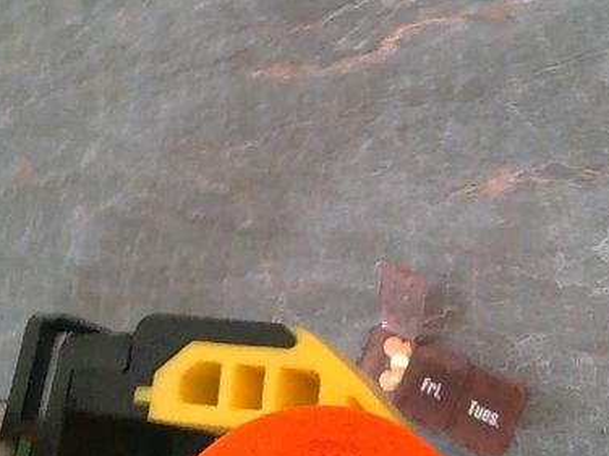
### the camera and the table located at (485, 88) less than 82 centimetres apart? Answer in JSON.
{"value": true}

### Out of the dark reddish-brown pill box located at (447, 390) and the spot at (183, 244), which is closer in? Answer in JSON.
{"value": "dark reddish-brown pill box located at (447, 390)"}

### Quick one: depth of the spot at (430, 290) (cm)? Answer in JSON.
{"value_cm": 34.2}

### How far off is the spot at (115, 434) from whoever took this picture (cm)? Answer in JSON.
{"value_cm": 16.4}

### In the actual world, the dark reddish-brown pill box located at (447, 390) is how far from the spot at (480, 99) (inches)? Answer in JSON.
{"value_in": 6.3}

